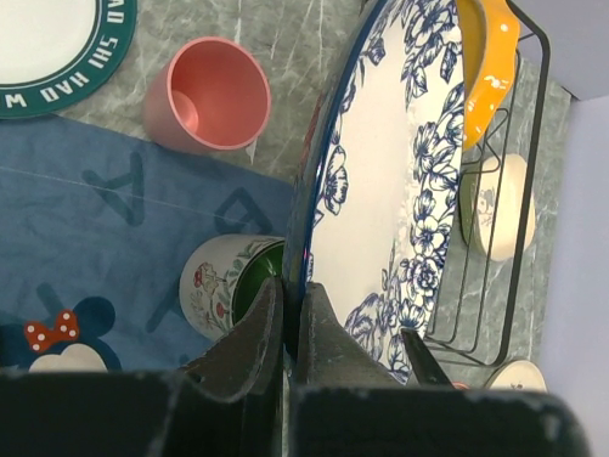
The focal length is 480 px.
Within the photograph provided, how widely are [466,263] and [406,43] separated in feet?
1.664

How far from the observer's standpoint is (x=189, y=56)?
341mm

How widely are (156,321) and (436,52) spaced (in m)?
0.312

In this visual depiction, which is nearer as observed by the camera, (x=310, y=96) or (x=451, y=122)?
(x=451, y=122)

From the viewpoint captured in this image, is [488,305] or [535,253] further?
[535,253]

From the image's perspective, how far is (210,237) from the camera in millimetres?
443

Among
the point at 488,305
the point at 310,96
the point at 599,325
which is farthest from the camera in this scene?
the point at 599,325

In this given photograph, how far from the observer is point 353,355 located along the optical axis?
86 mm

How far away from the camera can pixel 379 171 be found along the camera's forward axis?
0.227 m

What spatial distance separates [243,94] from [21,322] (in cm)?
23.8

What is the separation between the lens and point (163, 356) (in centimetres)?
41.7

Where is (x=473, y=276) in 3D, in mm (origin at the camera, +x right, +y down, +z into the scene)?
(245, 69, 680)

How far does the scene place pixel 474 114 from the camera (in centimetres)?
38.0

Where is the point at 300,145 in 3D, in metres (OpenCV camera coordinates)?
(-0.004, -0.088, 0.502)

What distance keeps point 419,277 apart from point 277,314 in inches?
7.40

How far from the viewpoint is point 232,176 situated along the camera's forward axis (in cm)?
45.4

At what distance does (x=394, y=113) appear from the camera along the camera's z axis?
0.230 metres

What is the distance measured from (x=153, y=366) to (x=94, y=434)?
1.348 ft

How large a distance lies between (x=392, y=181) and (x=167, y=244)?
243 millimetres

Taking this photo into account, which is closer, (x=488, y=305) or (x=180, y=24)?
(x=180, y=24)

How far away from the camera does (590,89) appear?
0.814 metres

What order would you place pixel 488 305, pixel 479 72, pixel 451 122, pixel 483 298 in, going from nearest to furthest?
pixel 451 122, pixel 479 72, pixel 483 298, pixel 488 305

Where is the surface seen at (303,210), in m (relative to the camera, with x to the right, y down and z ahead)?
(0.000, -0.005, 0.136)
